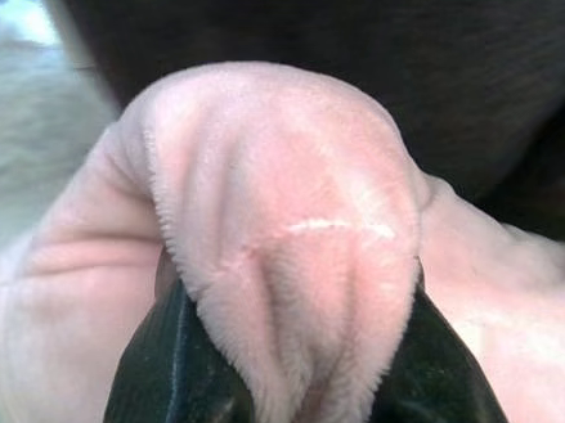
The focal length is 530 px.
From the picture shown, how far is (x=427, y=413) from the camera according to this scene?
0.056 meters

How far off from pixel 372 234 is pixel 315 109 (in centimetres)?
2.0

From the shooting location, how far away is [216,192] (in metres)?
0.064

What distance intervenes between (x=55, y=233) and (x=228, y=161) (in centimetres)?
6.8

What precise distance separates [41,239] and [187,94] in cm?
6.1

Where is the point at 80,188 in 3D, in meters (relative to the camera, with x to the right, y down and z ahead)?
(-0.045, -0.005, 0.112)

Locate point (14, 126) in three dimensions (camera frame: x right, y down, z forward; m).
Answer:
(-0.302, -0.096, 0.560)

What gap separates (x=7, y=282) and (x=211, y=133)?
7.9 centimetres

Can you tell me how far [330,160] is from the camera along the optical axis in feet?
0.214

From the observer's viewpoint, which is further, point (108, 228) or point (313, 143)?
point (108, 228)

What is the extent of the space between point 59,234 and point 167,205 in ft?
0.197

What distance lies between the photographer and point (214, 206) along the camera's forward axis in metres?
0.064

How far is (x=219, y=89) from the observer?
7.9 cm

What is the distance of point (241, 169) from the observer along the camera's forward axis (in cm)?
6.4

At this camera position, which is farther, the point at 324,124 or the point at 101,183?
the point at 101,183

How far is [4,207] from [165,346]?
21.06 inches

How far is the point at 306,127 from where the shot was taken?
6.9cm

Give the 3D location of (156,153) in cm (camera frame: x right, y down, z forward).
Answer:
(-1.8, -0.8, 7.3)

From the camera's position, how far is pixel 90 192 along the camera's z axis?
0.360 feet

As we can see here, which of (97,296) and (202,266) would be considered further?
(97,296)

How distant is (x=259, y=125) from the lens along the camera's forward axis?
2.72 inches
